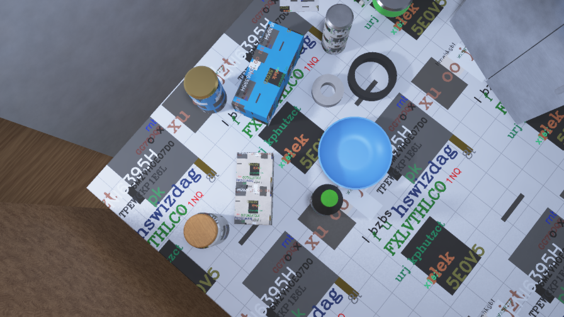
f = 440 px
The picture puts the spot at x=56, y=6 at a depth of 87.7 centimetres.
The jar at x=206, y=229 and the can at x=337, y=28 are 44.5 centimetres apart.
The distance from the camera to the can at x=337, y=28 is 82.8 centimetres.
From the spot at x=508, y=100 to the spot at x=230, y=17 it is 101.3 centimetres.
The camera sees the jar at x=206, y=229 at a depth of 77.1 centimetres.
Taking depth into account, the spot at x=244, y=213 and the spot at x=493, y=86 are 58.4 centimetres apart.
